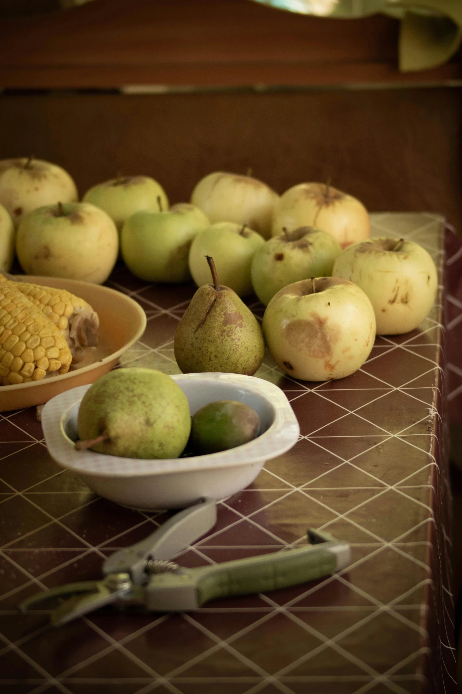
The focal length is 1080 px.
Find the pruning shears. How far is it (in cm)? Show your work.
Location: (191, 585)
Edge pixels: (19, 607), (350, 549)
Apparent size = √((350 − 19)² + (607 − 549)²) = 336 px
Real size ≈ 18.4 cm
Depth = focal length × real size / apparent size = 1080 × 18.4 / 336 = 59.1 cm
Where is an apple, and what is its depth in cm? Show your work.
Location: (320, 328)
Edge pixels: (264, 335), (374, 321)
Apparent size = √((374 − 264)² + (335 − 321)²) = 111 px
Real size ≈ 8.4 cm
Depth = focal length × real size / apparent size = 1080 × 8.4 / 111 = 81.7 cm
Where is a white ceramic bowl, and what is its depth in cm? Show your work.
Location: (177, 471)
Edge pixels: (58, 463), (297, 430)
Apparent size = √((297 − 58)² + (463 − 430)²) = 241 px
Real size ≈ 14.4 cm
Depth = focal length × real size / apparent size = 1080 × 14.4 / 241 = 64.5 cm
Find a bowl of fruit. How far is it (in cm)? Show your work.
Location: (168, 434)
Edge pixels: (46, 438), (297, 430)
Apparent size = √((297 − 46)² + (438 − 430)²) = 251 px
Real size ≈ 15.1 cm
Depth = focal length × real size / apparent size = 1080 × 15.1 / 251 = 65.0 cm
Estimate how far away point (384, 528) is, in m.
0.656
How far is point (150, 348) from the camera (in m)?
0.909
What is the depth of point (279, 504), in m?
0.681
